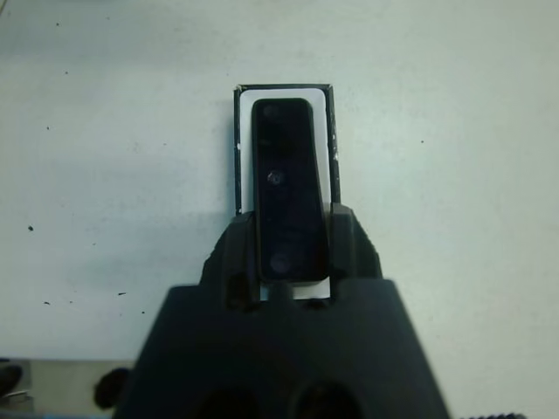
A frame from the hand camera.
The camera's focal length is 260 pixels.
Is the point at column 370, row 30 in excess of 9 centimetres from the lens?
Yes

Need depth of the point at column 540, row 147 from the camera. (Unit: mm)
168 millimetres

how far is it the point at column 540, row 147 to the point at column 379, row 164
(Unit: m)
0.114 metres

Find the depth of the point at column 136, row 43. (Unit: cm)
15.0 centimetres

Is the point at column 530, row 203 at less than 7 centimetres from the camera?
No

